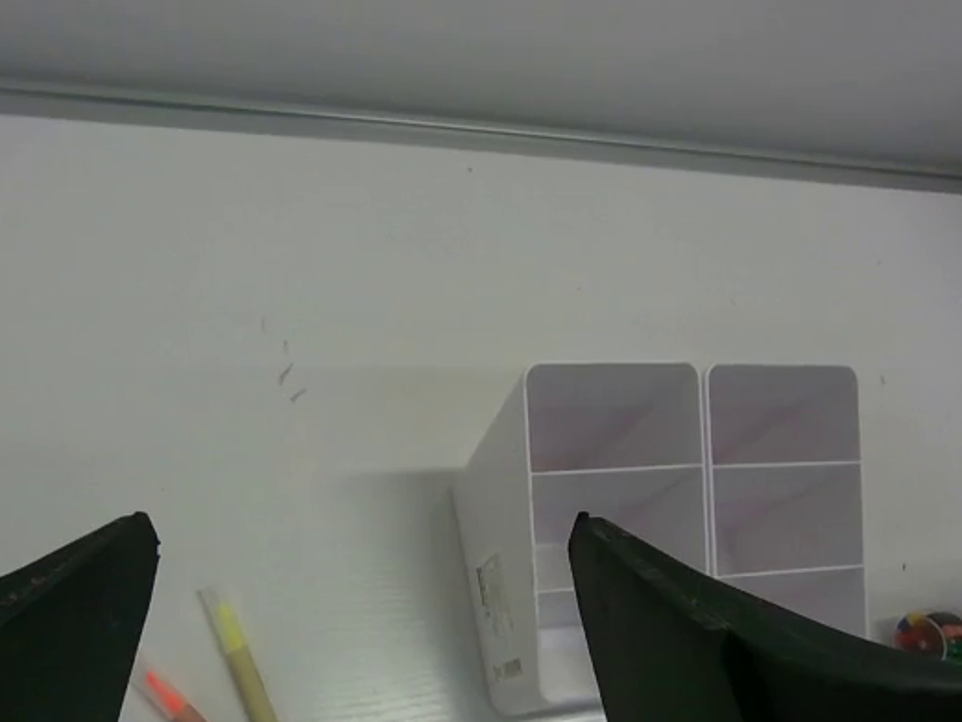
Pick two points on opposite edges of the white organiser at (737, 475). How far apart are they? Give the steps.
True size ≈ 21.2 cm
Edge pixels: (464, 542), (861, 523)
Size in the image = √((861 − 464)² + (542 − 523)²) = 397 px
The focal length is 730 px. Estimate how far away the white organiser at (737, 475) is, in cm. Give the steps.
Distance from the camera = focal length × true size / size in the image = 730 × 21.2 / 397 = 39.0 cm
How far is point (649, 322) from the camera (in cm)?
54.9
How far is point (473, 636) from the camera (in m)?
0.412
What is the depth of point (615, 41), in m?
0.596
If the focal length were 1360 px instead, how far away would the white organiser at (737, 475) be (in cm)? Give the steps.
Distance from the camera = focal length × true size / size in the image = 1360 × 21.2 / 397 = 72.6 cm
